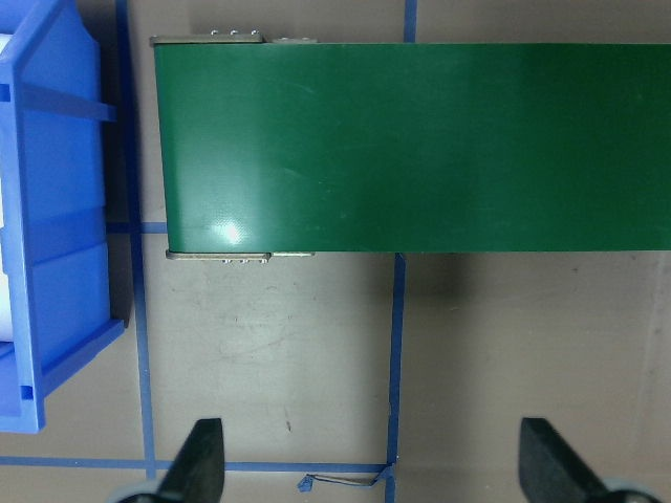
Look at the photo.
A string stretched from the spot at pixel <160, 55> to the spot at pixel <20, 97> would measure 3.8 inches.
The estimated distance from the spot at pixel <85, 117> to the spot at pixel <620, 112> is 15.7 inches.
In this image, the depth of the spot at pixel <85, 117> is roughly 14.5 inches.
